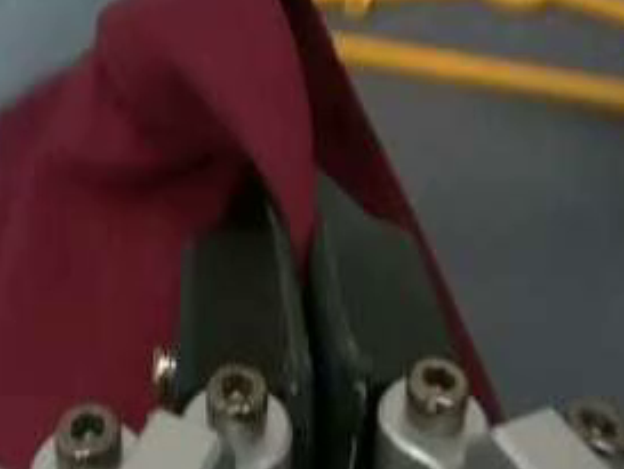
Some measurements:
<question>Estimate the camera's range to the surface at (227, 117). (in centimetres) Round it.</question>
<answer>13 centimetres from the camera.</answer>
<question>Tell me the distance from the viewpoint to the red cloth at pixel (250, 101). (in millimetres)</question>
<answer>Its depth is about 128 millimetres.</answer>
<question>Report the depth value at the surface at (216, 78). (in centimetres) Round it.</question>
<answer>The surface at (216, 78) sits about 13 centimetres away.</answer>
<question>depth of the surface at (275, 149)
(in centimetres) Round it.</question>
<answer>The surface at (275, 149) sits about 13 centimetres away.</answer>
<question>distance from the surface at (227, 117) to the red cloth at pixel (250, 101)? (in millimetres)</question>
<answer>My estimate is 4 millimetres.</answer>
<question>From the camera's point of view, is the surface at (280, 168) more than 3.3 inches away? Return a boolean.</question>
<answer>true</answer>
